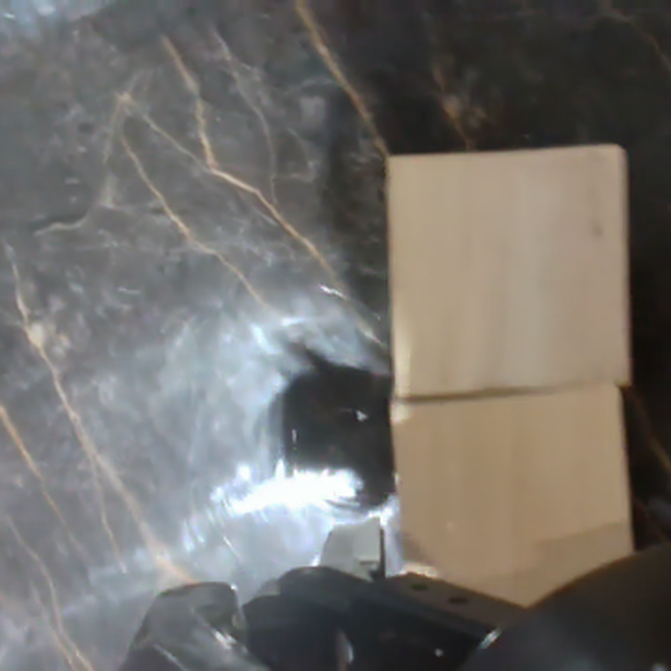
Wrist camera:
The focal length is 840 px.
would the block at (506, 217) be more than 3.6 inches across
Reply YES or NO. NO
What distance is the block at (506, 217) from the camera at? 8.2 inches
